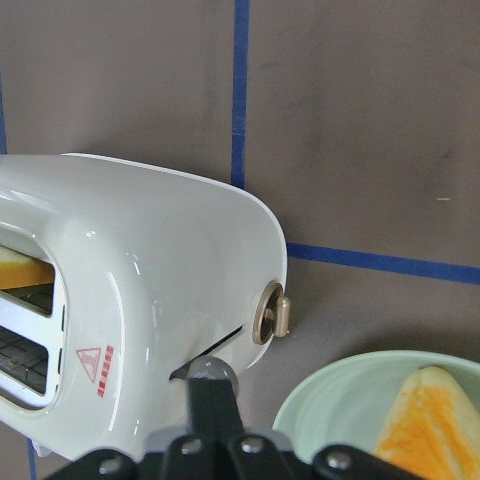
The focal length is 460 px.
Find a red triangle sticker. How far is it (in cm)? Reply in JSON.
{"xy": [88, 355], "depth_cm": 19.9}
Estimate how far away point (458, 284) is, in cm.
26.6
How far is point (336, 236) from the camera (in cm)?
29.7
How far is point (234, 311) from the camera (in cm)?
23.7
